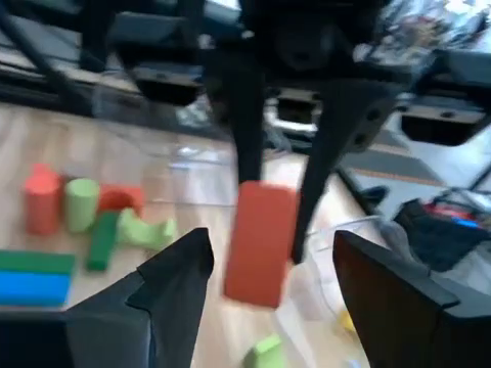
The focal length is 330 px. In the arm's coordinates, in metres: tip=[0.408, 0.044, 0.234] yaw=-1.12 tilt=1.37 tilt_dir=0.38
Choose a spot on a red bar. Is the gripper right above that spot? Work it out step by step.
Red bar: pixel (259, 243)
Where the gripper would land: (275, 244)
Offset right in the image ≈ -0.005 m
Offset up in the image ≈ 0.001 m
Image right, in the arm's axes = (cos(yaw), sin(yaw)) = (cos(-1.12), sin(-1.12)) = (0.436, -0.900)
Image up, in the arm's axes = (-sin(yaw), cos(yaw)) = (0.900, 0.436)
Move = offset right · image right + offset up · image up = -0.005 · (0.436, -0.900) + 0.001 · (0.900, 0.436) = (-0.001, 0.005) m
Target = tip + move = (0.408, 0.044) + (-0.001, 0.005) = (0.407, 0.049) m
Distance to move = √((-0.001)² + 0.005²) = 0.005 m
Lined up (within 0.02 m)? 0.005 < 0.02, so yes
